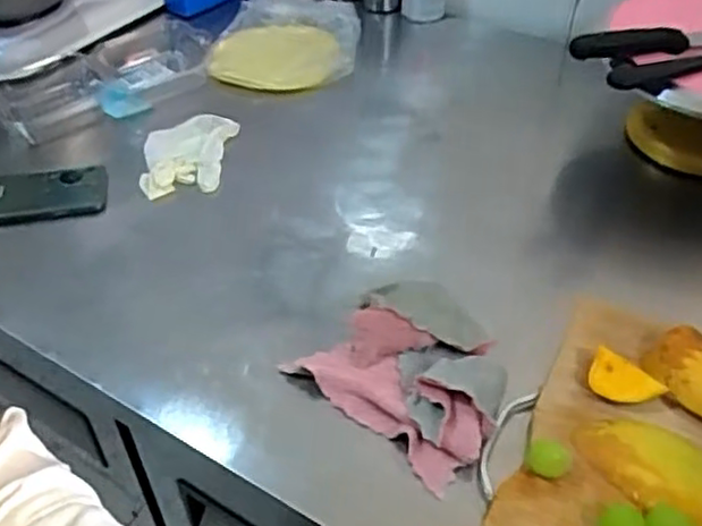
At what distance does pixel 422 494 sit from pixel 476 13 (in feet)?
2.493

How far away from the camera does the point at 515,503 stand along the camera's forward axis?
549 millimetres

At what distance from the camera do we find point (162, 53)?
3.307 ft

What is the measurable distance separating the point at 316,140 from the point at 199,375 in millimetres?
380

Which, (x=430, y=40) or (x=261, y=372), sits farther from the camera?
(x=430, y=40)

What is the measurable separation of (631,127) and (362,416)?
488mm

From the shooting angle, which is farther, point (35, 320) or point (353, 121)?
point (353, 121)

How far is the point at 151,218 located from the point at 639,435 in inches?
20.60

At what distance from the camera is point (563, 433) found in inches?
23.43

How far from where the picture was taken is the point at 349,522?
1.834ft

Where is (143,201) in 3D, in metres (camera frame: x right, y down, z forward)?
(-0.232, -0.069, 0.818)

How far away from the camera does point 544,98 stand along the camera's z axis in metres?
1.034

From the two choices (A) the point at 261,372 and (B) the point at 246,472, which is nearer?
(B) the point at 246,472

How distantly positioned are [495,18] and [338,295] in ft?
1.897

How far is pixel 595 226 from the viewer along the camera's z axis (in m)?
0.906

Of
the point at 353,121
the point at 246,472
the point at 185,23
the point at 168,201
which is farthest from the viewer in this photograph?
the point at 185,23

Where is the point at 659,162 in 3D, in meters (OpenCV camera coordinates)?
(0.356, -0.116, 0.872)

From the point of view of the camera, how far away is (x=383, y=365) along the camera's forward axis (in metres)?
0.652

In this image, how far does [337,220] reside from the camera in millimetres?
798

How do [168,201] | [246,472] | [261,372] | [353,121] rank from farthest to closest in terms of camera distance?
1. [353,121]
2. [168,201]
3. [261,372]
4. [246,472]

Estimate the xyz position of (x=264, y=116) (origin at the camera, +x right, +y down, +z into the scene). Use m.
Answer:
(-0.112, -0.190, 0.954)

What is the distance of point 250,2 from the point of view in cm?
108.4

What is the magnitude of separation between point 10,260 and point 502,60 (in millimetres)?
714
